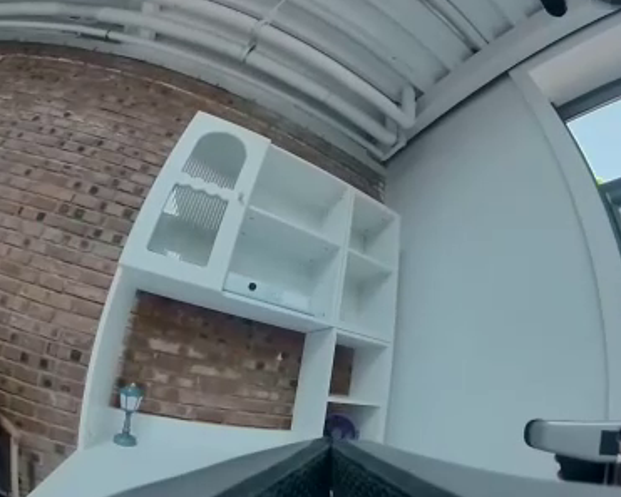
[request] Give the 3D distance separating the surface at (293, 101) and the fan at (340, 427).
[A] 175.8 cm [B] 121.4 cm
[reply] A
[request] I'd like to know which is nearer the camera: the fan at (340, 427) or the surface at (245, 116).
[A] the surface at (245, 116) [B] the fan at (340, 427)
[reply] B
[request] distance camera the surface at (235, 355)
[A] 191.5 cm [B] 49.8 cm [C] 25.4 cm [D] 97.6 cm
[reply] D
[request] Out of the surface at (293, 101) and the surface at (447, 379), which is closer in?
[A] the surface at (447, 379) [B] the surface at (293, 101)
[reply] A
[request] Roughly how far is the surface at (235, 355) from the surface at (123, 318) in the actual scene?
[A] 180.8 cm [B] 358.1 cm [C] 91.3 cm [D] 46.1 cm
[reply] D
[request] How far apart are the surface at (268, 255) and the surface at (123, 292) in real space, point to point?
[A] 15.2 cm [B] 30.3 cm [C] 60.4 cm [D] 120.1 cm
[reply] C
